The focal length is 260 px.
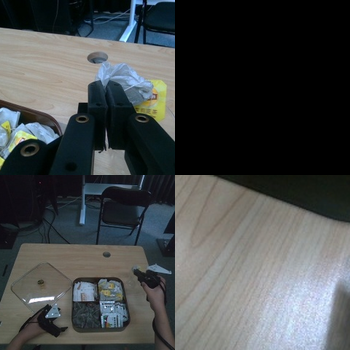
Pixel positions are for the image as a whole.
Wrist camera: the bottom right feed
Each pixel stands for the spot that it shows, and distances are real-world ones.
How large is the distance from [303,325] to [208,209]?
0.194 ft

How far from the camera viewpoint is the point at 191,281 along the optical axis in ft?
0.318

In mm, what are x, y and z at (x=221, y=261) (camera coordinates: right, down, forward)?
(-16, 0, 102)

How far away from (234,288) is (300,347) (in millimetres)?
30

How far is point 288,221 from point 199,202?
39mm

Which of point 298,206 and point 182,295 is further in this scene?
point 298,206

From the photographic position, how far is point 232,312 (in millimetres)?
95

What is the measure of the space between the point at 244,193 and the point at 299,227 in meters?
0.028

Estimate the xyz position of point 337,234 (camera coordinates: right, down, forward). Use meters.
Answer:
(0.030, -0.012, 0.115)

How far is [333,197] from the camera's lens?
0.343 ft

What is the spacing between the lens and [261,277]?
0.102 meters

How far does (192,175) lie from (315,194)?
0.054 m

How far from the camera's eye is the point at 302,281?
104 millimetres

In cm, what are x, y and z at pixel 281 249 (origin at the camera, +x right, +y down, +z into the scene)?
(0.7, -0.5, 10.8)

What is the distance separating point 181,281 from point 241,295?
23mm

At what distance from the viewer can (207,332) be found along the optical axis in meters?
0.091

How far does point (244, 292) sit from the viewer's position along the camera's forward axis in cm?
9.9

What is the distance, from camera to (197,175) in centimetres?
11.6

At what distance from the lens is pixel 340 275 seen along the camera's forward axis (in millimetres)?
108

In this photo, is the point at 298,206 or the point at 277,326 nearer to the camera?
the point at 277,326
